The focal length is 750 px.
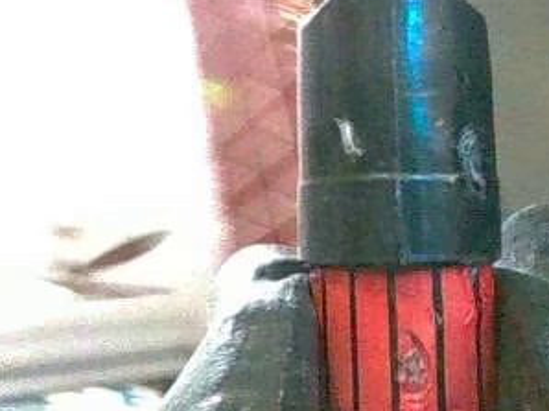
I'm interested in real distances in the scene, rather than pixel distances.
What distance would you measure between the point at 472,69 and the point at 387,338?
31 mm

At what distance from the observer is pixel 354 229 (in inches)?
3.13

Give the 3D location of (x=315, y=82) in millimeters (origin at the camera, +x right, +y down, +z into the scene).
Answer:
(5, -14, 85)

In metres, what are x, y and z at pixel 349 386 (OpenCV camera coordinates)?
(0.008, 0.020, 0.081)

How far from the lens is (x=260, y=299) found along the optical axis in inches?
3.25

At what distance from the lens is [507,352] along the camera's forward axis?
2.99 inches

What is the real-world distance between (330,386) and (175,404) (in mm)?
20

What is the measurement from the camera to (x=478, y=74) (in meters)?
0.082

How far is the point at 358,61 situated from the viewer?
0.266 ft

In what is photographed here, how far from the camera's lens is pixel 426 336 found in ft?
0.254

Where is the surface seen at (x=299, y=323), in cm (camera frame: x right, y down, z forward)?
(0.3, 1.3, 7.9)

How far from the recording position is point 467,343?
78mm

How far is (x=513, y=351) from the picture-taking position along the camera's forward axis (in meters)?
0.074

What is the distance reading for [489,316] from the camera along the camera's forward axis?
79mm
